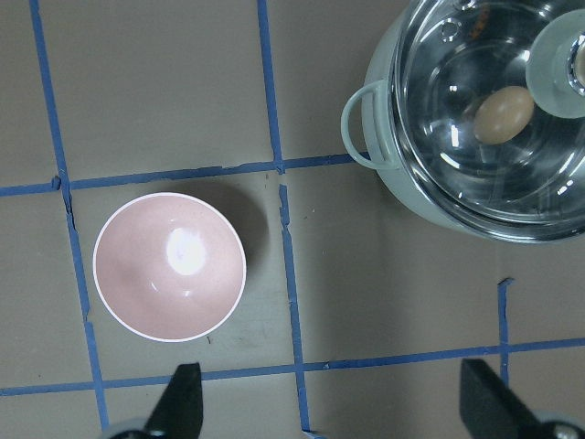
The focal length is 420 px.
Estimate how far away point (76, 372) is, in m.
0.498
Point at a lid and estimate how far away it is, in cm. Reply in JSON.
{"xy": [492, 142], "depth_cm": 40.6}
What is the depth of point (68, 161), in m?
0.463
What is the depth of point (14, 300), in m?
0.486
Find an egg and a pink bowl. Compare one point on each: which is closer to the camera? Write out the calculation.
Egg: at (505, 113), depth ≈ 38.2 cm
Pink bowl: at (169, 260), depth ≈ 46.9 cm
Comparison: 38.2 < 46.9
Answer: egg
